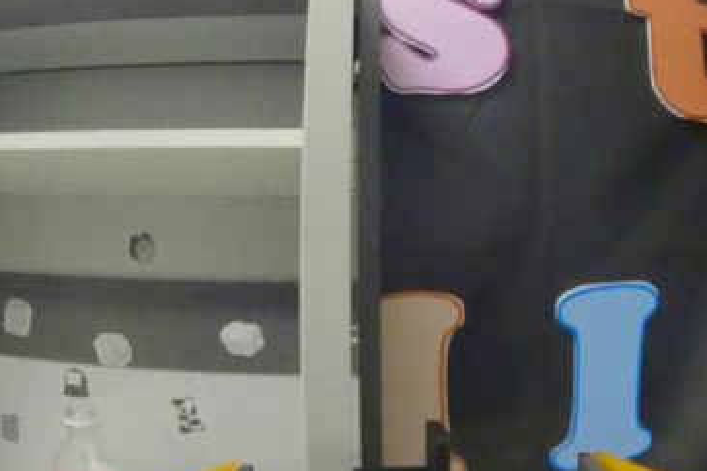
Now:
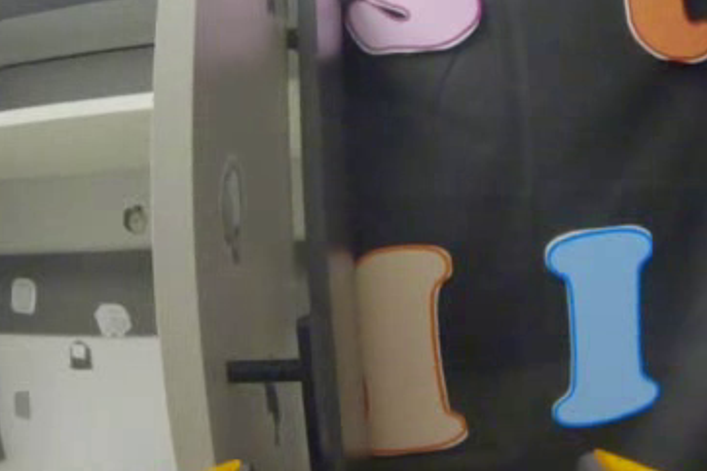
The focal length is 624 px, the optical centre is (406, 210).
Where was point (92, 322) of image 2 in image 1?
[90, 349]
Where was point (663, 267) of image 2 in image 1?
[666, 324]
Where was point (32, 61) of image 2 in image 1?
[39, 69]
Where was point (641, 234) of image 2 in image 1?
[649, 291]
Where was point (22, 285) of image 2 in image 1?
[16, 306]
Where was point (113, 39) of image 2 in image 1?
[130, 56]
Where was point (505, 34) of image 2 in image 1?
[531, 82]
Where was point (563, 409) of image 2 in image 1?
[561, 456]
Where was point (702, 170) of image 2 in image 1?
out of view
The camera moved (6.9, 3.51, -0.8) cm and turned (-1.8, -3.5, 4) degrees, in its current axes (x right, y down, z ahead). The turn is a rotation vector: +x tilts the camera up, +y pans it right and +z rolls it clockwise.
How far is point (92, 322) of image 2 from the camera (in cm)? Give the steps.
In image 1: (90, 349)
Lens distortion: too large to triangulate
Estimated depth ≈ 72.8 cm
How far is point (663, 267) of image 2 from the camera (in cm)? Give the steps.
In image 1: (666, 324)
Lens distortion: too large to triangulate
Estimated depth ≈ 75.4 cm
